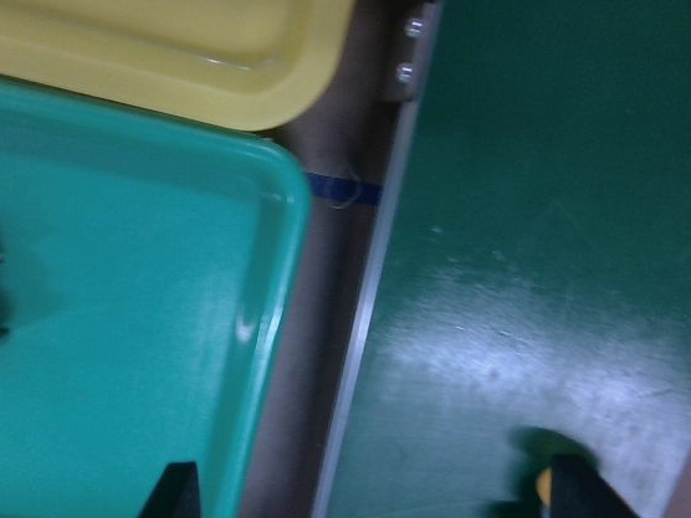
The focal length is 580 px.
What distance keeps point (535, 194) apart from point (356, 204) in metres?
0.090

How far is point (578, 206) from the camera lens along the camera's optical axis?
0.692 feet

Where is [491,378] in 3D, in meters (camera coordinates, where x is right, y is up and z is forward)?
(0.057, -0.047, 0.228)

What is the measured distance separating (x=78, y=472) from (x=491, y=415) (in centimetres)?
21.4

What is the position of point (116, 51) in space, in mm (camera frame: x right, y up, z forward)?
(-91, 82, 227)

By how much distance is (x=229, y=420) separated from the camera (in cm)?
28.2

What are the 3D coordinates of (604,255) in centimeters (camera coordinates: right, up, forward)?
(9.6, 0.1, 21.7)

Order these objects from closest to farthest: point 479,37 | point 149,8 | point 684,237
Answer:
point 479,37 → point 684,237 → point 149,8

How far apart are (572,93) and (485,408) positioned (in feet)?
0.400

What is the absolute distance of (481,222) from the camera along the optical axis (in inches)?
8.25

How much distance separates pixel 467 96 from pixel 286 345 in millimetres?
155

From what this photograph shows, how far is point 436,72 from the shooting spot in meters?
0.193

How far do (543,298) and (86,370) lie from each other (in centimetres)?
21.5

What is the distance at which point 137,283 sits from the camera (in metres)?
0.271

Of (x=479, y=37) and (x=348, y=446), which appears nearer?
(x=479, y=37)

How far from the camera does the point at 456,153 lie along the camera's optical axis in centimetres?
20.2

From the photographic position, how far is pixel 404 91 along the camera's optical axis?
201 mm

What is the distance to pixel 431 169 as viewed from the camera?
0.664 feet

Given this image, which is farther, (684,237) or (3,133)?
(3,133)

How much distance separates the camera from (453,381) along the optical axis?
22.7 centimetres

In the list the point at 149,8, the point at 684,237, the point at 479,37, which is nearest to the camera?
the point at 479,37

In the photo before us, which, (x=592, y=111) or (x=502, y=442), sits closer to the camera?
(x=592, y=111)

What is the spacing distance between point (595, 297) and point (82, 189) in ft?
0.720
